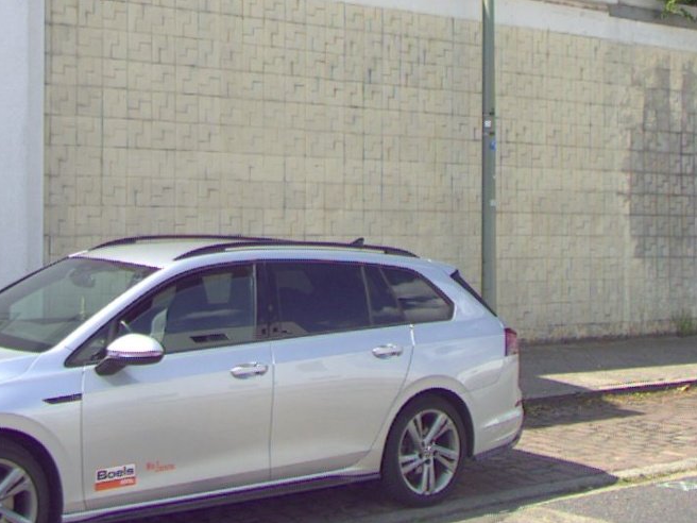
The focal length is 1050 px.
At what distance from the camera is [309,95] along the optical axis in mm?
10456

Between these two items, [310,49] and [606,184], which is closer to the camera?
[310,49]

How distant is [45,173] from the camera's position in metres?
8.66

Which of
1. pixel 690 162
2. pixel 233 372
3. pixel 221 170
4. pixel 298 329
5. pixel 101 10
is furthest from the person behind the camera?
pixel 690 162

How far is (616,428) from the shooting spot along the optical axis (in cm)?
862

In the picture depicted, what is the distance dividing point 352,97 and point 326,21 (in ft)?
2.59

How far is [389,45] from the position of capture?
1115cm

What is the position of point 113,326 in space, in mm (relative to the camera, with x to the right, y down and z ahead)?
(-1077, 291, 4713)

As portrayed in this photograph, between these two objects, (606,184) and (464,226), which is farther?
(606,184)

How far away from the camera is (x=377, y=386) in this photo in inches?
232

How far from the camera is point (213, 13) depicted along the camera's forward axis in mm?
9680

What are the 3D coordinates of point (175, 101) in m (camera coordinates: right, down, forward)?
(-1.59, -1.41, 9.47)

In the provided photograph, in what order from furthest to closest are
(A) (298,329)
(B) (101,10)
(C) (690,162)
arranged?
(C) (690,162)
(B) (101,10)
(A) (298,329)

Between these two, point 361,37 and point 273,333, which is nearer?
point 273,333

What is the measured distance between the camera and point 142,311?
21.6 ft

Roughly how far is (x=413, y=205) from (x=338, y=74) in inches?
63.7

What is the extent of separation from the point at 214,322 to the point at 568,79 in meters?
8.06

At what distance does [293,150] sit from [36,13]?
294 centimetres

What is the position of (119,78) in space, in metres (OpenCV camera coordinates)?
(-2.03, -1.57, 9.10)

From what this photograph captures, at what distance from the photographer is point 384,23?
436 inches

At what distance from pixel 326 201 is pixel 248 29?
186 centimetres

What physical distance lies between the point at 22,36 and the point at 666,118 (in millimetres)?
8772

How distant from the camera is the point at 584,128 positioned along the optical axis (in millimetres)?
13173
